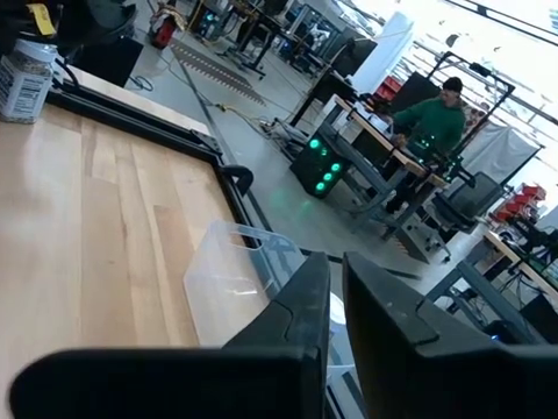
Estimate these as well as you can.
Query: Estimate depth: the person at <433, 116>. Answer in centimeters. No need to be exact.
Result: 326 cm
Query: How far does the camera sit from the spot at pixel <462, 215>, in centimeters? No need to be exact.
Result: 406 cm
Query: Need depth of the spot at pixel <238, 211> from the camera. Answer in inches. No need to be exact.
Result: 26 in
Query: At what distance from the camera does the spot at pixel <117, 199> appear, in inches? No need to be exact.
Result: 20 in
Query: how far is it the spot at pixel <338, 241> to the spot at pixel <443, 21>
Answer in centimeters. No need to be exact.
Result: 343 cm
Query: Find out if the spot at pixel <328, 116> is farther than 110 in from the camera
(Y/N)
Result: Y
